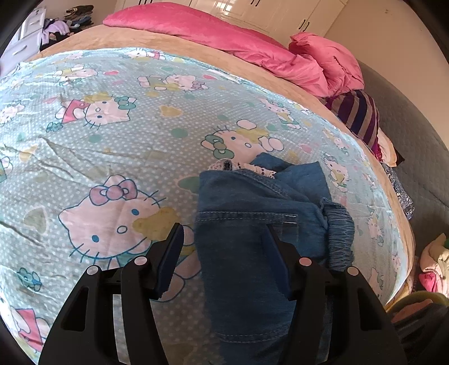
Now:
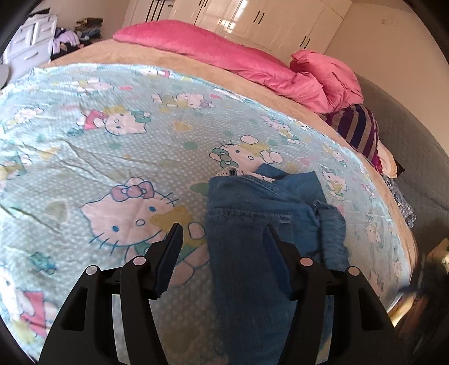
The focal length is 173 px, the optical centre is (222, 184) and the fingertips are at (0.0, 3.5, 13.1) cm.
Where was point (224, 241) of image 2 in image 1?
[218, 247]
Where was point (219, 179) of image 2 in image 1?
[211, 174]
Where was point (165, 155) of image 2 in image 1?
[150, 145]
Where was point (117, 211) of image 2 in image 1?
[97, 217]
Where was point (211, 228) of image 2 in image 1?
[202, 232]
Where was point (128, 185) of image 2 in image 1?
[108, 185]
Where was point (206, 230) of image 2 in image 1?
[197, 235]
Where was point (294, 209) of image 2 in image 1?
[298, 208]
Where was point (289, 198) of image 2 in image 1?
[292, 196]
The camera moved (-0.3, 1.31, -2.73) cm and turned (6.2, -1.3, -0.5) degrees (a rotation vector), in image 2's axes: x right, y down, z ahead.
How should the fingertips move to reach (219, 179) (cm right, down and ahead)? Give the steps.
Same point in image 1: (211, 174)
Lens distortion: small
With the camera's turn undone = (211, 174) rotated by (-6.2, 1.3, 0.5) degrees = (215, 193)
Disparity in y = 193 - 179 = 14 px
Pixels from centre = 193 - 184 = 9 px
Depth = (focal length × move down - pixels from centre × move ahead) / disparity = (173 × 1.31 - 9 × (-2.73)) / 14 = (226.63 - (-24.57)) / 14 = 251.2 / 14 = 17.9 cm
Right of the camera = (x - centre x) × depth / focal length = (219 - 222) × 17.9 / 173 = -0.3 cm
Down from the camera = (y - centre y) × depth / focal length = (179 - 184) × 17.9 / 173 = -0.5 cm
Offset = (right, down, depth) - fingertips = (-0.3, -0.5, 17.9) - (0.0, 3.5, 13.1) = (-0.3, -4.0, 4.8) cm
If I closed now, would that point be between the fingertips? no
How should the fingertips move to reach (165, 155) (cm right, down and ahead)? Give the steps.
Same point in image 1: (150, 145)
Lens distortion: small
With the camera's turn undone = (150, 145) rotated by (-6.2, 1.3, 0.5) degrees = (156, 164)
Disparity in x = 156 - 165 = -9 px, too small to triangulate
Depth ≈ 20.9 cm
Right of the camera ≈ -7.4 cm
Down from the camera ≈ -3.8 cm
Offset = (right, down, depth) - fingertips = (-7.4, -3.8, 20.9) - (0.0, 3.5, 13.1) = (-7.4, -7.3, 7.8) cm
If I closed now, would that point be between the fingertips? no
